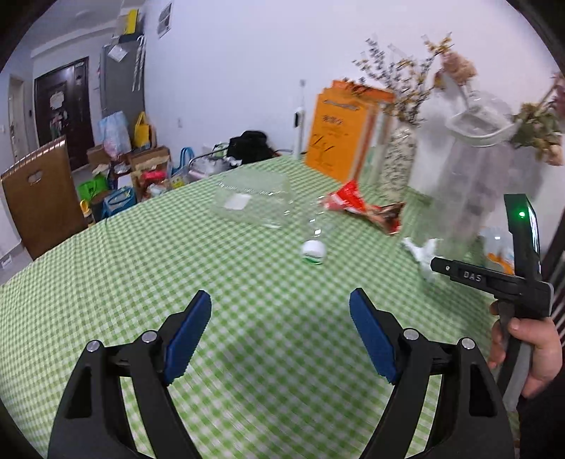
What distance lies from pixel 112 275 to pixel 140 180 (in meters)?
1.453

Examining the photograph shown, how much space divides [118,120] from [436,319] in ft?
8.535

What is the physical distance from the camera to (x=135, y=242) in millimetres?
288

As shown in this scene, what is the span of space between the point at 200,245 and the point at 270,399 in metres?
0.223

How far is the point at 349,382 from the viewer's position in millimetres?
164

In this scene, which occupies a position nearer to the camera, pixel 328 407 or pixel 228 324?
pixel 328 407

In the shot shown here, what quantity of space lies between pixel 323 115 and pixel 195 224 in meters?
0.407

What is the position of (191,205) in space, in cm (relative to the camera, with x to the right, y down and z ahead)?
(-16.8, -5.3, 38.0)

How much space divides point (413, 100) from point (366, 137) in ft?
0.500

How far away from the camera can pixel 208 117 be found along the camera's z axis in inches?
42.16

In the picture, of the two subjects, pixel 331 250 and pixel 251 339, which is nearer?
pixel 251 339

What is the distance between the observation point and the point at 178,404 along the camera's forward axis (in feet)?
0.431

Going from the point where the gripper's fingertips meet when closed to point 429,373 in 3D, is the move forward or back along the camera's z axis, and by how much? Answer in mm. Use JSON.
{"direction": "back", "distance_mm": 82}

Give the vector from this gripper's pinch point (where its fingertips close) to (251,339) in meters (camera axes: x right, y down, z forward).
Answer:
(-0.029, 0.071, 0.067)

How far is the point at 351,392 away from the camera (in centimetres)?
15.5

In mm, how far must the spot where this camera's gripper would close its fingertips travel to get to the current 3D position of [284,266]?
150

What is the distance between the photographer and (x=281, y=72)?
631mm

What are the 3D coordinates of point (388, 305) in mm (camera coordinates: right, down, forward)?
(134, 89, 238)

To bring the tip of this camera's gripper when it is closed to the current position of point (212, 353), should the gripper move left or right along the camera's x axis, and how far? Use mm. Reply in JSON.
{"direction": "left", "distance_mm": 66}

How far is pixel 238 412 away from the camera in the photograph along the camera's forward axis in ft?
0.449

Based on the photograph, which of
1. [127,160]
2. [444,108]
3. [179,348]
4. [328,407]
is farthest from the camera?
[127,160]

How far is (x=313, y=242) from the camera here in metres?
0.276

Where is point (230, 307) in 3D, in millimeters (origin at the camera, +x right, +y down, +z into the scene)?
(-56, 81, 225)

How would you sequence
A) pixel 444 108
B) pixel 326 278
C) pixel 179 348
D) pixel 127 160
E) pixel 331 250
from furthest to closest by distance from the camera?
pixel 127 160
pixel 444 108
pixel 331 250
pixel 326 278
pixel 179 348

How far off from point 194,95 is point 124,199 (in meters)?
0.810

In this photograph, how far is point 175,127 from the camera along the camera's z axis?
56.74 inches

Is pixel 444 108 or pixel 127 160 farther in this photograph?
pixel 127 160
